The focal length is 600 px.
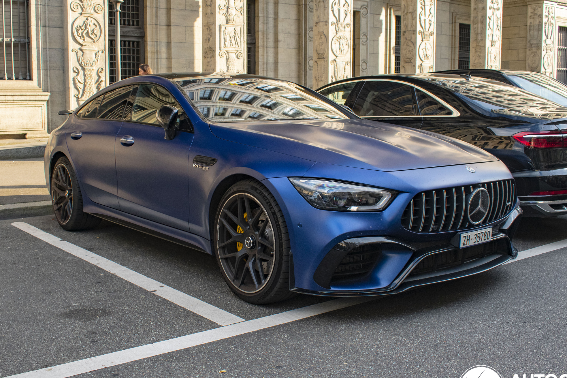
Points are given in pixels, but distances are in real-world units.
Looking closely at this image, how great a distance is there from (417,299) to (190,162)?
1851 mm

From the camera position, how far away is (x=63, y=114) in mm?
6700

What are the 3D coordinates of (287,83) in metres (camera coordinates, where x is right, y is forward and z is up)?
(0.04, 5.65, 0.99)

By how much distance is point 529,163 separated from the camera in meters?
5.45

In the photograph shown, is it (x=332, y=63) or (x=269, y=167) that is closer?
(x=269, y=167)

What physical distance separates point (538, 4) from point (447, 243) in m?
24.6

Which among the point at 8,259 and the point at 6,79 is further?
the point at 6,79

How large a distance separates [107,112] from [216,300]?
250 cm

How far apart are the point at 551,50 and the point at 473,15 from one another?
554 centimetres

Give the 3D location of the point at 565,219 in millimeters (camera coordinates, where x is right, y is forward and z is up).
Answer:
(3245, 7052, -348)

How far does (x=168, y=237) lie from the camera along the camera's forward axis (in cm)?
467

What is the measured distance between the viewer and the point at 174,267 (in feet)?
16.0

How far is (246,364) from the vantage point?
3066mm

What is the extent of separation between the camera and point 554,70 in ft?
85.9

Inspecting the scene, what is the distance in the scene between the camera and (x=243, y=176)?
13.0 feet

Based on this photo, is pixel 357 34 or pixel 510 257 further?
pixel 357 34

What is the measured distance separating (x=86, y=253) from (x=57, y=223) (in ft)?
4.81

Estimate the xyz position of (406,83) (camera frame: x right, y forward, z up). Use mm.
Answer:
(1387, 6802, 1189)

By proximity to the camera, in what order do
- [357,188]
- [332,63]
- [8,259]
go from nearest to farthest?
[357,188], [8,259], [332,63]

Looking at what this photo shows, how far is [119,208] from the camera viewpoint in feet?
17.1

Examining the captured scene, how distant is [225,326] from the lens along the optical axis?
3577 millimetres

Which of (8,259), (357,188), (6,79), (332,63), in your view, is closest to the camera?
(357,188)

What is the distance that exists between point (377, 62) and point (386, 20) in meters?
1.84
